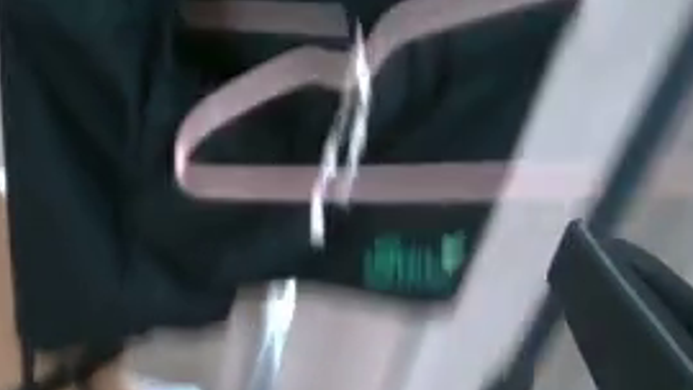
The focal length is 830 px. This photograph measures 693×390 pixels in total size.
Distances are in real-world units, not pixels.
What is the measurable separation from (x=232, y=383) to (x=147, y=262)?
630mm

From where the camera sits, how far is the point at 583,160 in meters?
0.763

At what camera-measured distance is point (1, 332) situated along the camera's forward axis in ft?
5.075

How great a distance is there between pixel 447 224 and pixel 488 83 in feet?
0.512

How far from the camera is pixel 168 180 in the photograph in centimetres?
64.1

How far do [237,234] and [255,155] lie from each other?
84 mm

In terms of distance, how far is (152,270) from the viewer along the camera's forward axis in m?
0.733

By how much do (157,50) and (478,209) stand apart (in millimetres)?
318

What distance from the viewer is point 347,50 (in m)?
0.619

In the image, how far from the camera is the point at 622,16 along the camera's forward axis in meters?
0.686

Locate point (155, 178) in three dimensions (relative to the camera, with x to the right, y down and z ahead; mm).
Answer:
(-151, -13, 637)

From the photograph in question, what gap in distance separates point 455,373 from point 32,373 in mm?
843

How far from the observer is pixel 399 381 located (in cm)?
101.5

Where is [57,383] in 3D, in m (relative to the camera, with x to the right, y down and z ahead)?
(-0.550, 0.359, 1.476)

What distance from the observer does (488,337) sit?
36.04 inches

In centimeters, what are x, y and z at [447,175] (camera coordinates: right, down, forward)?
(8.0, -1.4, 71.7)

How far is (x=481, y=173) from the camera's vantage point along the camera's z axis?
73.0cm
